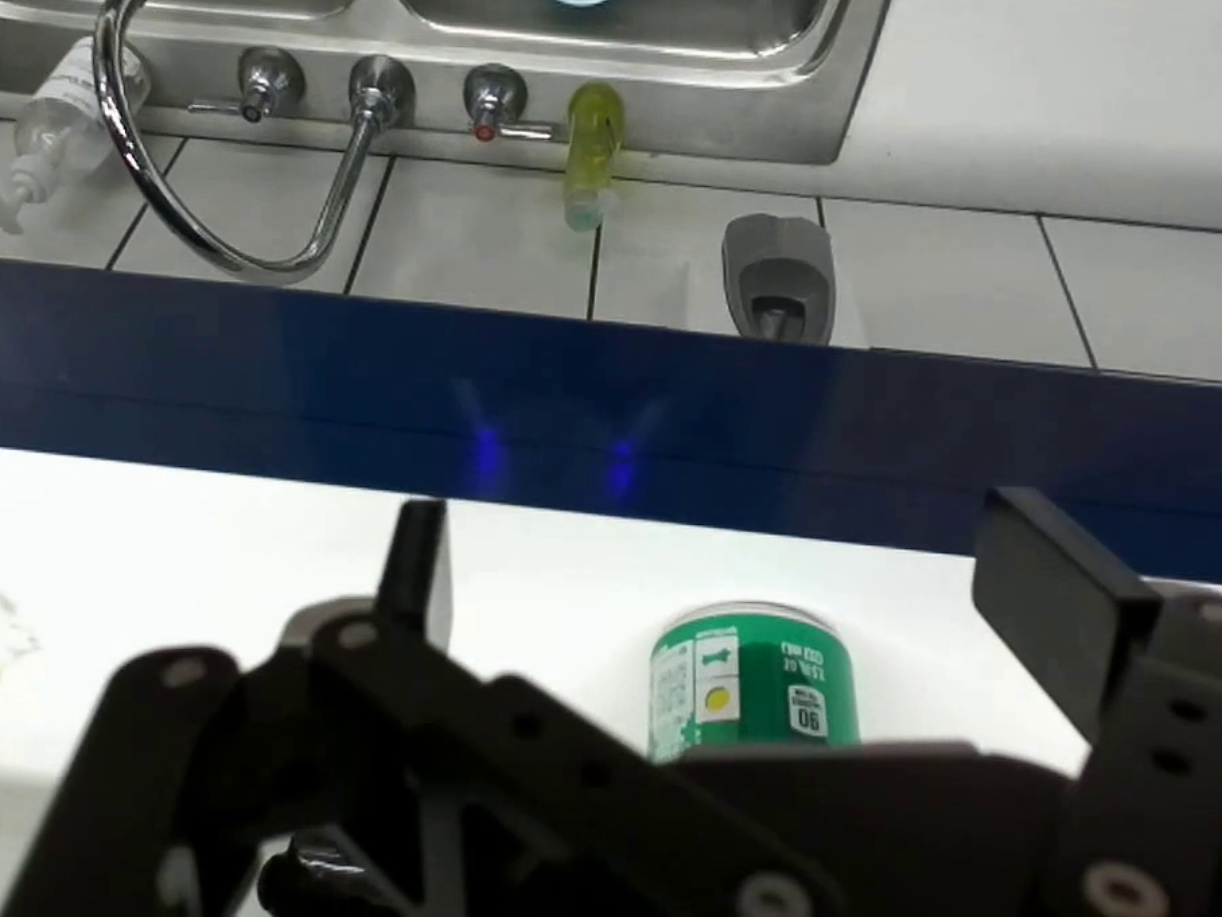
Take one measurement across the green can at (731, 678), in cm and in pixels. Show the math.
Real size: about 5.4 cm
Edges: (652, 686), (850, 667)
Size in the image = sqrt((850 - 652)^2 + (686 - 667)^2) = 199 px
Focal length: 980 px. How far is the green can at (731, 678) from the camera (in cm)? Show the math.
Depth = focal length * real size / size in the image = 980 * 5.4 / 199 = 26.6 cm
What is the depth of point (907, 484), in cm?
26.3
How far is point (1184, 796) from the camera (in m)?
0.078
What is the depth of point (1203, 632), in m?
0.111
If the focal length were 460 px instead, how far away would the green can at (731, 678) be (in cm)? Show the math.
Depth = focal length * real size / size in the image = 460 * 5.4 / 199 = 12.5 cm
